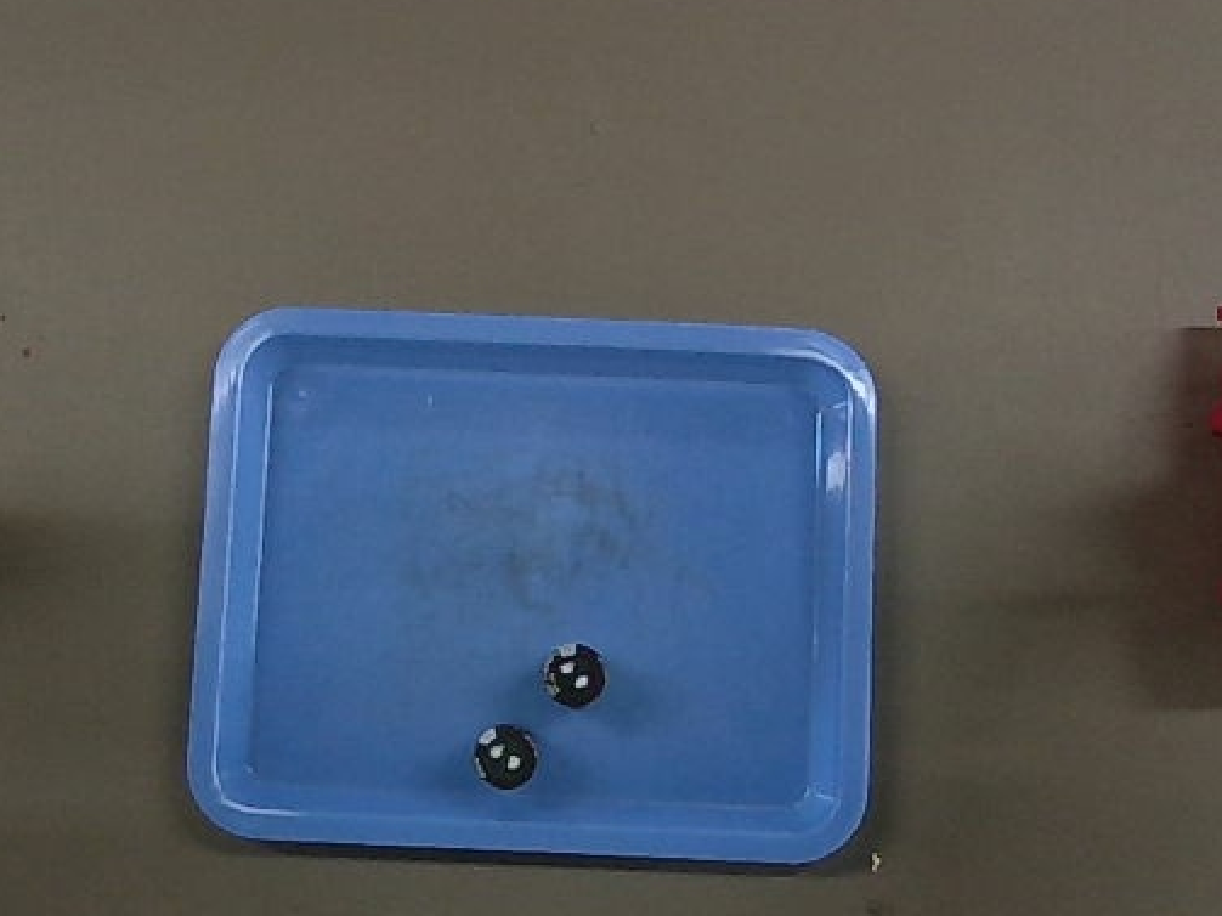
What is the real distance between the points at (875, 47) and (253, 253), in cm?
34.7
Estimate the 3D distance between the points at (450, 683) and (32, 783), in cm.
21.8
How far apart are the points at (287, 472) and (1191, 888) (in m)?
0.50
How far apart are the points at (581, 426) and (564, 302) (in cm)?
6.8
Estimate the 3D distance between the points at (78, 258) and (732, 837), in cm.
45.1
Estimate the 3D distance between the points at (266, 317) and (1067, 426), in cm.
41.6
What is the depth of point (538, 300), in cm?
87.0
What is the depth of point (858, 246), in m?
0.87
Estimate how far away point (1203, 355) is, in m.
0.86
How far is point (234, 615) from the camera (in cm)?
83.7
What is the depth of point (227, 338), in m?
0.85
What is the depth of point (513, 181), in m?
0.88
